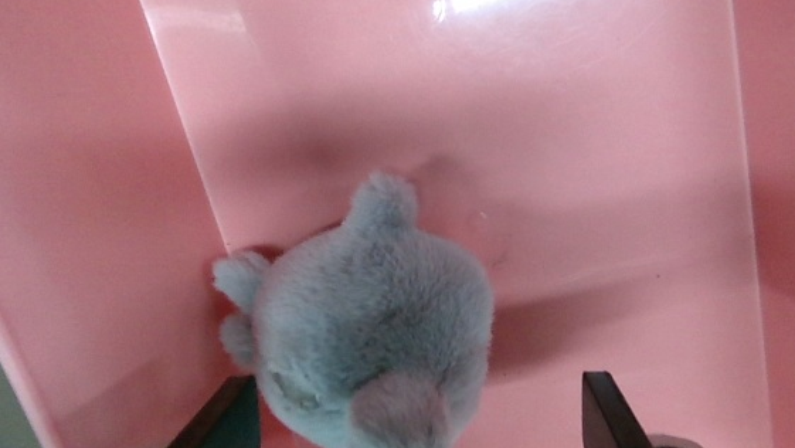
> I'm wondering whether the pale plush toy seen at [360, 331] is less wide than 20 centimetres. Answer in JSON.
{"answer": true}
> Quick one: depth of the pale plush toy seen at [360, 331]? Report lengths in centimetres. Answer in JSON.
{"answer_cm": 17.3}
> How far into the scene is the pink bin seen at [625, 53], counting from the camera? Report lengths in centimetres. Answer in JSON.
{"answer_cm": 20.5}
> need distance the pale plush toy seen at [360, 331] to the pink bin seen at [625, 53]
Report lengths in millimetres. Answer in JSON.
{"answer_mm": 137}
